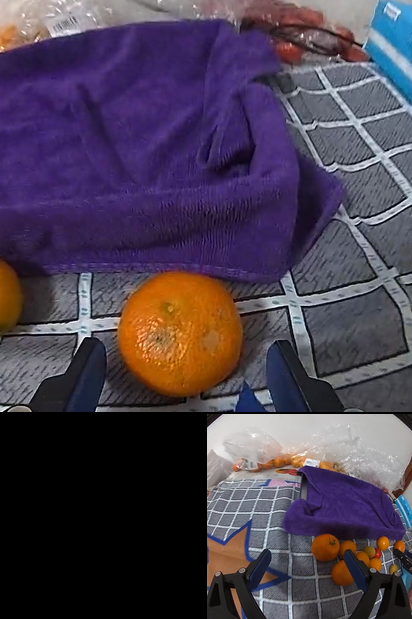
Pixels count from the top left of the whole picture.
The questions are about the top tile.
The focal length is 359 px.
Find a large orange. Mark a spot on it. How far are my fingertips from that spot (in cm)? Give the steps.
Where the fingertips would meet: pixel (188, 354), depth ~ 12.9 cm
Large orange: pixel (180, 334), depth ~ 10.3 cm
Ahead = object depth - fingertip depth = 10.3 - 12.9 = -2.6 cm
Right of the fingertips ~ -0.3 cm
Down from the fingertips ~ -1.4 cm
Distance = sqrt(ahead**2 + right**2 + down**2) = sqrt((-2.6)**2 + (-0.3)**2 + (-1.4)**2) = 3.0 cm
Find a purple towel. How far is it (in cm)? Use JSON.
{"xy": [74, 168], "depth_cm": 18.8}
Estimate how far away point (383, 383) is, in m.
0.109
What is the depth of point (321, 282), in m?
0.138
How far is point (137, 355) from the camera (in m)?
0.106
